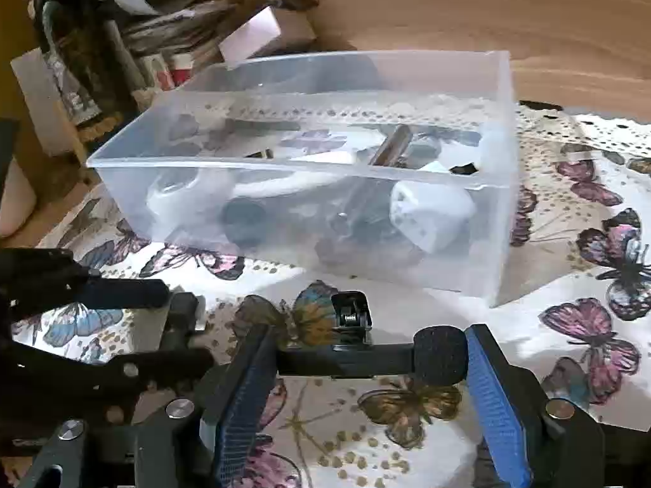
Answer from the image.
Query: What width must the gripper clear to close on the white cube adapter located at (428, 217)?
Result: 0.033 m
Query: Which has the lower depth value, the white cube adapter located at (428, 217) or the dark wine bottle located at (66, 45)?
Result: The white cube adapter
